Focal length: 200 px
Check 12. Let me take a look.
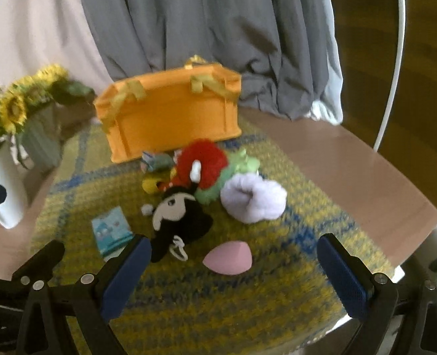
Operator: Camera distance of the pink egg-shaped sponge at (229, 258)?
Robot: 20.2 centimetres
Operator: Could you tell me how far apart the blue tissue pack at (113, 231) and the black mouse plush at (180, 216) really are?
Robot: 10.1 centimetres
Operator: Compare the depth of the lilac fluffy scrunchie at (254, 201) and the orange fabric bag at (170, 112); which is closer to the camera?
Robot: the lilac fluffy scrunchie
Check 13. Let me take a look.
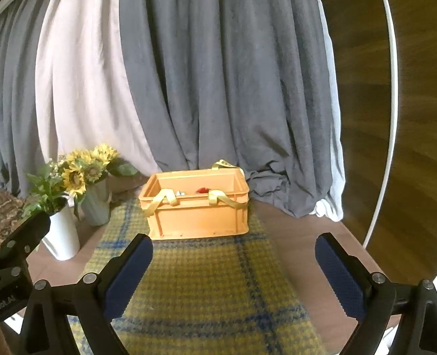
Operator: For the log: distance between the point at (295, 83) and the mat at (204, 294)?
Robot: 56.8 centimetres
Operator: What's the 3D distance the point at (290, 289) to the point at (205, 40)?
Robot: 70.6 centimetres
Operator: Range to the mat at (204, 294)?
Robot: 37.9 centimetres
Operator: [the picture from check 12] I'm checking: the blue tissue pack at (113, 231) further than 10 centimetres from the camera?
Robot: yes
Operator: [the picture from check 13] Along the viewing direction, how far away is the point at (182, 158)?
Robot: 72.9 centimetres
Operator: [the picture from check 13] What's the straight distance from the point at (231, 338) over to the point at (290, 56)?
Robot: 67.5 centimetres
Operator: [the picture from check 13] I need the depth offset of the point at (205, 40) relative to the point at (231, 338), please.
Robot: 24.7 centimetres
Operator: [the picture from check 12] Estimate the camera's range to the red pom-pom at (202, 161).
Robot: 27.4 centimetres
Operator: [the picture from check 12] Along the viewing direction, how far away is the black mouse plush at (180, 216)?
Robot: 21.6 centimetres
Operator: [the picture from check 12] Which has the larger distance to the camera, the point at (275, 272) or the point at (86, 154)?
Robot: the point at (86, 154)
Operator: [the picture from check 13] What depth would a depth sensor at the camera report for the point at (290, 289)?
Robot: 37.0 centimetres
